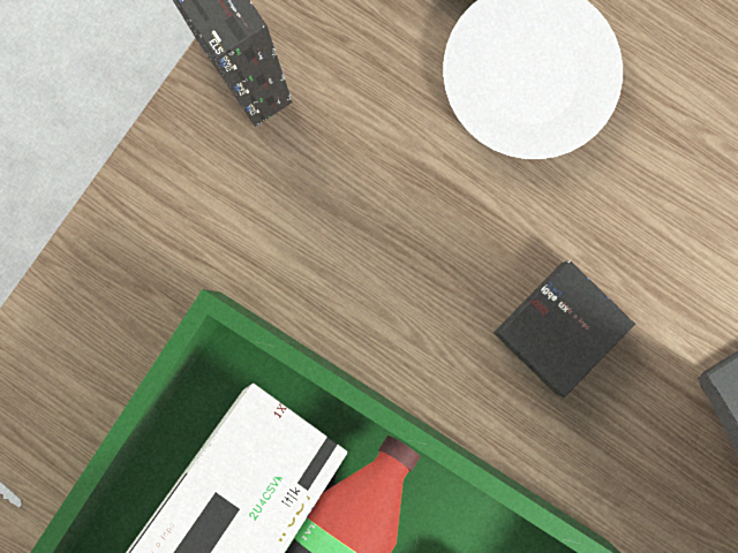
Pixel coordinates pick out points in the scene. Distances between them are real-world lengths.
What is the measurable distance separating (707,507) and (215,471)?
1.320 ft

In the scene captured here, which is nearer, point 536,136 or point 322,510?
point 322,510

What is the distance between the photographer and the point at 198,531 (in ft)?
1.728

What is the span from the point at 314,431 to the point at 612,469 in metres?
0.255

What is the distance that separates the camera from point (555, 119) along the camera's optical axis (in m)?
0.646

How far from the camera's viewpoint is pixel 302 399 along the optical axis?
635 millimetres

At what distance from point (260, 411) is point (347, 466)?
11.1 centimetres

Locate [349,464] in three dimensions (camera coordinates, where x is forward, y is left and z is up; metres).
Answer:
(0.633, 0.016, -0.155)

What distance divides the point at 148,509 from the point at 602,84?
51.2 centimetres

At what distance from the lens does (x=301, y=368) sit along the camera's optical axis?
1.853ft

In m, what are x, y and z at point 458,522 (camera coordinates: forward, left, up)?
(0.631, -0.073, -0.202)

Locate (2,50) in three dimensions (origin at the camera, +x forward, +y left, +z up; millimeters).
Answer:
(1319, 627, 388)

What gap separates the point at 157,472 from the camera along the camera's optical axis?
0.631 meters

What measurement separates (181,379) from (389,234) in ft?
0.683

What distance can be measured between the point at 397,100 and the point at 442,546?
37.2 cm

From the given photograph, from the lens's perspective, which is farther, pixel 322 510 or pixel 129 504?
pixel 129 504

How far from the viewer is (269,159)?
2.125ft

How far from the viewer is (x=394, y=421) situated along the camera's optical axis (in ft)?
1.848

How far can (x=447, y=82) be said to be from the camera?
2.076 feet

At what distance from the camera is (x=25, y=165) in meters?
1.309
